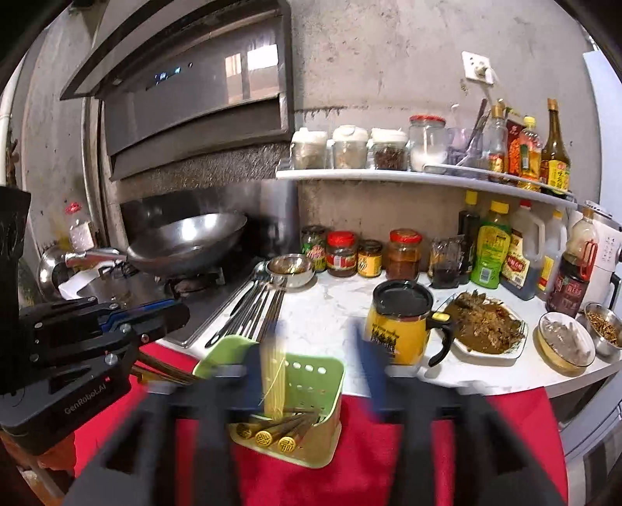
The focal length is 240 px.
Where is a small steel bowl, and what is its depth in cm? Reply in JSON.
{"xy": [292, 268], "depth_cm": 62.5}
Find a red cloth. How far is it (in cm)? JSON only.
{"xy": [369, 447], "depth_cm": 23.4}
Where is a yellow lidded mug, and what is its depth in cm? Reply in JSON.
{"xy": [396, 331], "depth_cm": 29.1}
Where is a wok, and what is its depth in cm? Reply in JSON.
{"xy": [186, 241], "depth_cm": 68.6}
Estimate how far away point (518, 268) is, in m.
0.469
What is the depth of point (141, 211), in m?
0.832
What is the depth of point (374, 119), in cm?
51.2
